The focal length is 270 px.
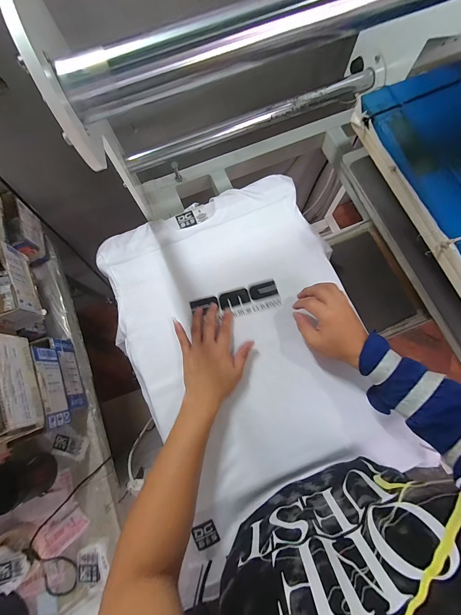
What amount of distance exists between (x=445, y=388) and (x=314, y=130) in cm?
74.4

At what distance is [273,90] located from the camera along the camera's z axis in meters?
0.702

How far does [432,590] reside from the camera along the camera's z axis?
0.176 metres

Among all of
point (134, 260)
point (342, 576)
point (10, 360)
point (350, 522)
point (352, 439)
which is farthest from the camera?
point (134, 260)

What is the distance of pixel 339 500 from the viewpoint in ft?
1.063

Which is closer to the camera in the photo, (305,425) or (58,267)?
(305,425)

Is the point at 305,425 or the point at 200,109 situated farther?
the point at 200,109

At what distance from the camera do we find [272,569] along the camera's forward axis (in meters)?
0.241

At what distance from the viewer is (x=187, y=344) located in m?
0.480

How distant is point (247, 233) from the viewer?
21.86 inches

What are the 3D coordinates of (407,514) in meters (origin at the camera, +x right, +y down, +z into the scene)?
(0.159, 0.186, 0.241)

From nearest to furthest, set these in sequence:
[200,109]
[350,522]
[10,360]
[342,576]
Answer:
[342,576]
[350,522]
[10,360]
[200,109]

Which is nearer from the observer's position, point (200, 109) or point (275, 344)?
point (275, 344)

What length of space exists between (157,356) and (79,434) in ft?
0.985

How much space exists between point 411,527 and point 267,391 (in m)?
0.272

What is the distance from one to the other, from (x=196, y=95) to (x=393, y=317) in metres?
0.771

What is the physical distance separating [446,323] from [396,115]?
38.9 centimetres

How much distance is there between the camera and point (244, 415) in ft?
1.545

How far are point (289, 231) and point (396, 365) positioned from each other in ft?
1.018

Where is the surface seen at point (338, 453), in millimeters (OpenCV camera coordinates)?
(183, 248, 455)

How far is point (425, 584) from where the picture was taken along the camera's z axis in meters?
0.181

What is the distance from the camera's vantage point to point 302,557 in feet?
0.800

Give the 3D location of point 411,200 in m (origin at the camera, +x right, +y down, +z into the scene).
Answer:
(0.308, -0.182, 0.455)
